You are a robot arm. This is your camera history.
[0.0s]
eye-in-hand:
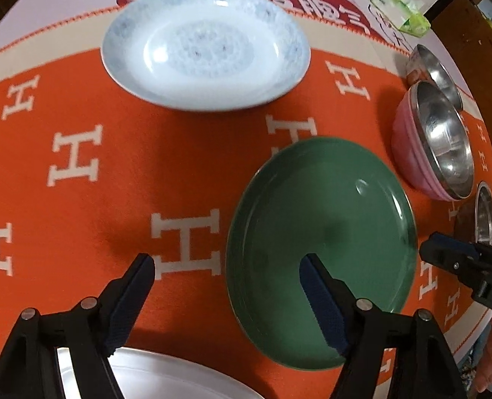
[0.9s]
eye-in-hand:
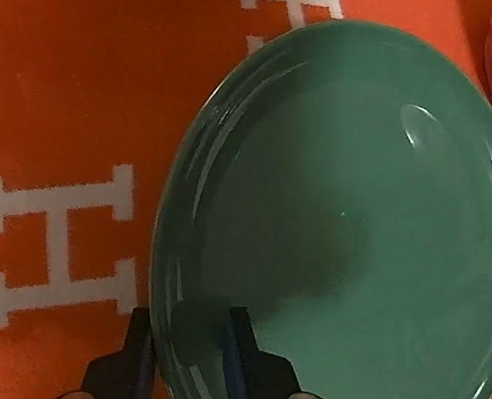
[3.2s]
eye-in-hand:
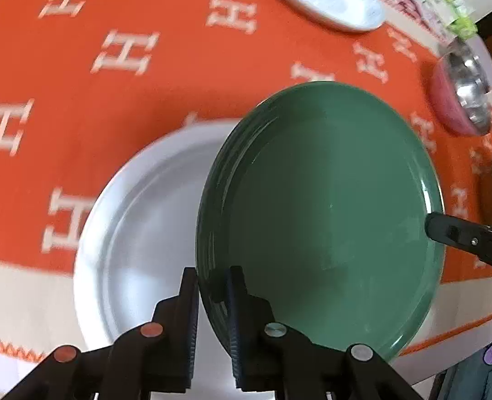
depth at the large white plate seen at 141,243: 0.17 metres.
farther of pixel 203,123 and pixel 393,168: Pixel 203,123.
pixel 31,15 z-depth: 0.17 metres.
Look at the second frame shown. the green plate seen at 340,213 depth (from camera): 0.15 metres.
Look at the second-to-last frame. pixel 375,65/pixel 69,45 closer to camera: Pixel 69,45.
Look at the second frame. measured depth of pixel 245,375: 0.09 metres.
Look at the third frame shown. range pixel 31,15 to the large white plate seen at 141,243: 0.26 metres.
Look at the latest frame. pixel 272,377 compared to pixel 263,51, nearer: Pixel 272,377.
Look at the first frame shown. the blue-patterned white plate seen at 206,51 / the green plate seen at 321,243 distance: 0.18 metres.
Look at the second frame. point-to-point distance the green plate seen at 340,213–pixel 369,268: 0.02 metres.
